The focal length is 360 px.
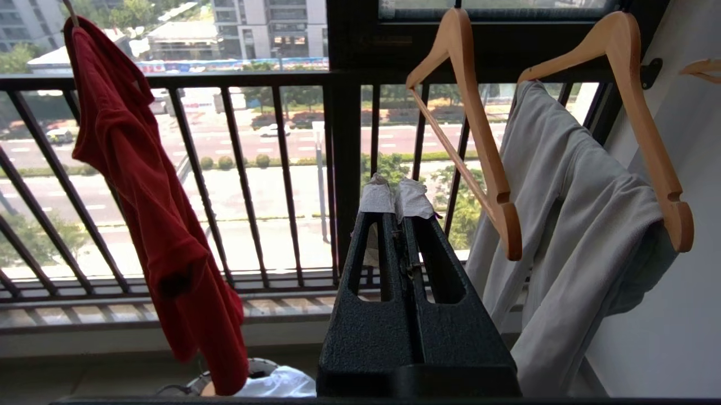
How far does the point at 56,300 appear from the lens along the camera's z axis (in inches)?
54.28

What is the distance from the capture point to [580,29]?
76.6cm

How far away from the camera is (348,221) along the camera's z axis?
3.781ft
